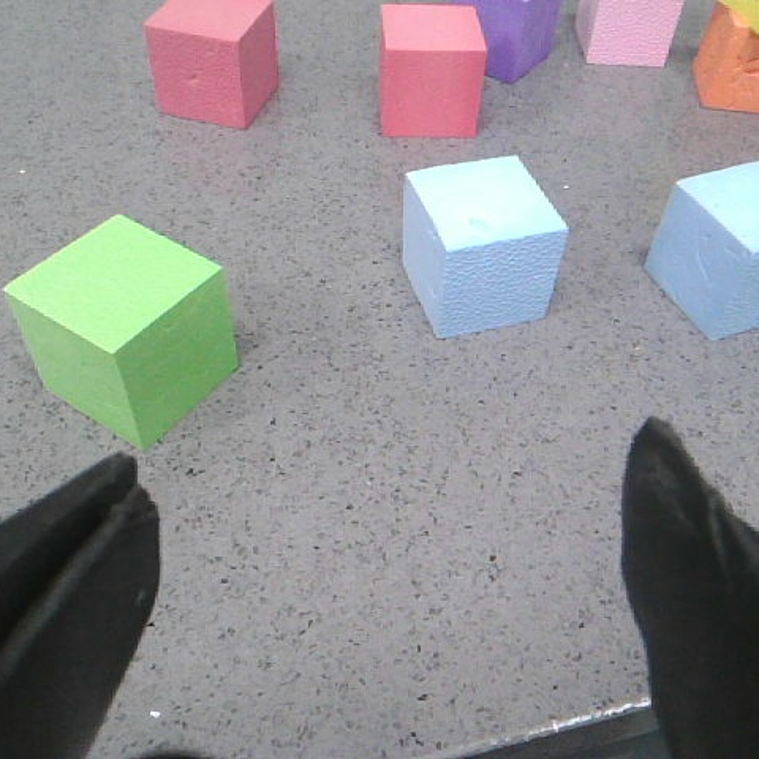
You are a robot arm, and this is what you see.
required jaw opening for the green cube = 0.091 meters
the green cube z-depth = 0.295 meters
